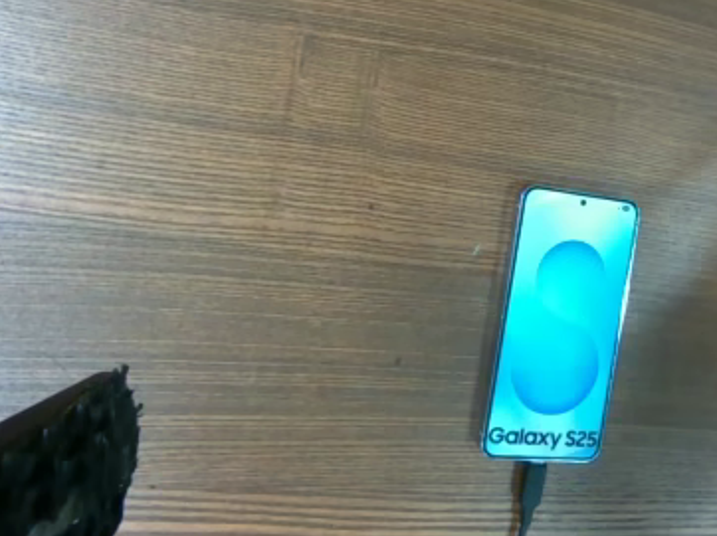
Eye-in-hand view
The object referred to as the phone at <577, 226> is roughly 145 mm long.
